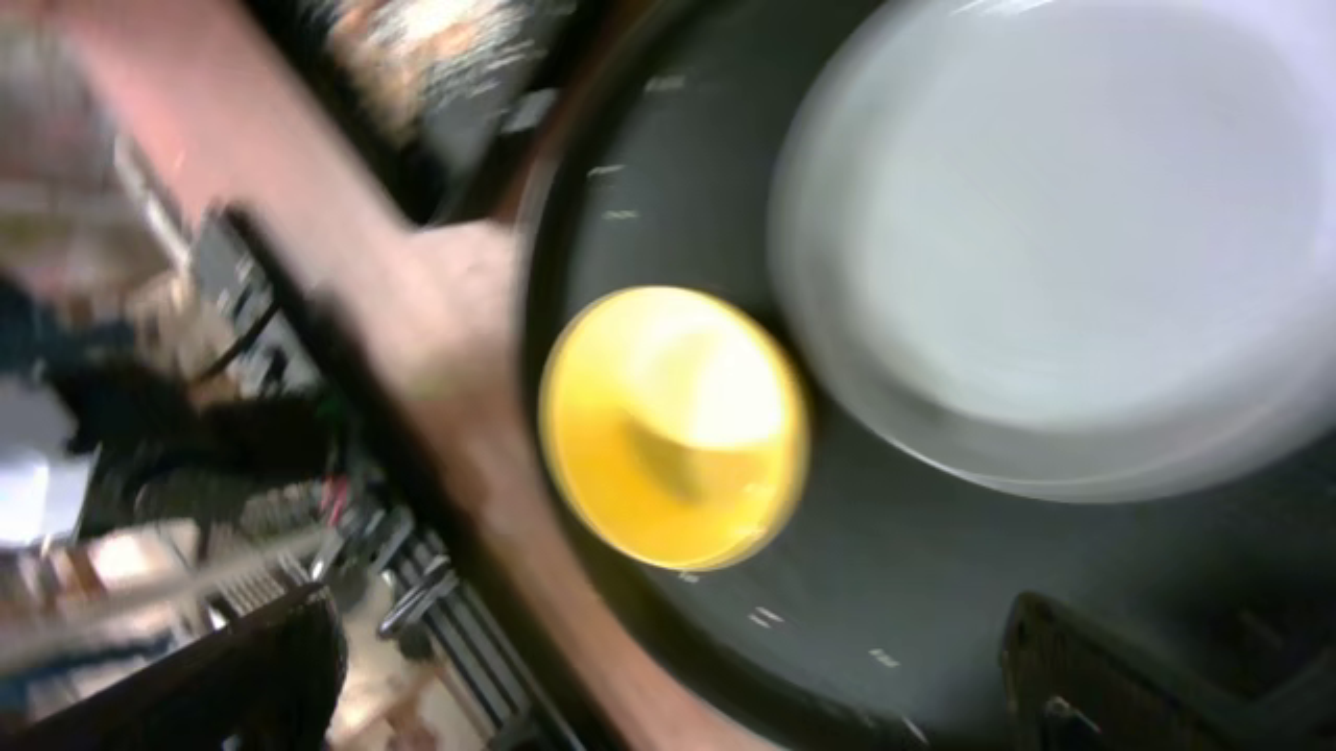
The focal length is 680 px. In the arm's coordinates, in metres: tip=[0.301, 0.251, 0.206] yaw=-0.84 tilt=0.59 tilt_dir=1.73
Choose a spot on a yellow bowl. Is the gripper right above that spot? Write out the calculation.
Yellow bowl: pixel (671, 395)
Spot straight below the gripper: (912, 409)
Error right in the image ≈ -0.114 m
Error up in the image ≈ -0.005 m (measured in the arm's xy plane; from this camera angle, the point appears above the landing spot)
Image right, in the arm's axes = (cos(yaw), sin(yaw)) = (cos(-0.84), sin(-0.84)) = (0.667, -0.745)
Image up, in the arm's axes = (-sin(yaw), cos(yaw)) = (0.745, 0.667)
Move = error right × image right + error up × image up = -0.114 × (0.667, -0.745) + (-0.005) × (0.745, 0.667) = (-0.080, 0.082) m
Goal = tip + move = (0.301, 0.251) + (-0.080, 0.082) = (0.221, 0.333) m
Length of the move = √((-0.080)² + 0.082²) = 0.115 m
Lined up (within 0.02 m)? 0.115 ≥ 0.02, so no
